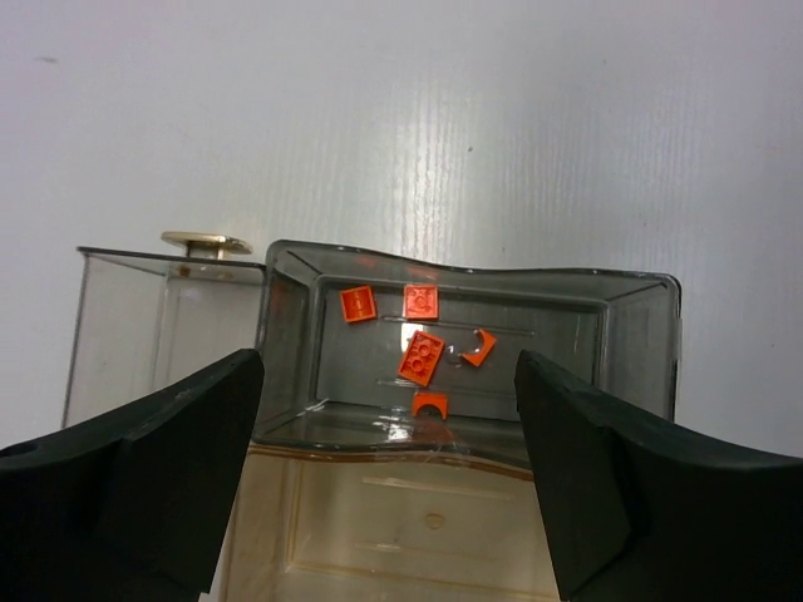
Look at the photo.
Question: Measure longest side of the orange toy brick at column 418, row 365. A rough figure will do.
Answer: 1 inch

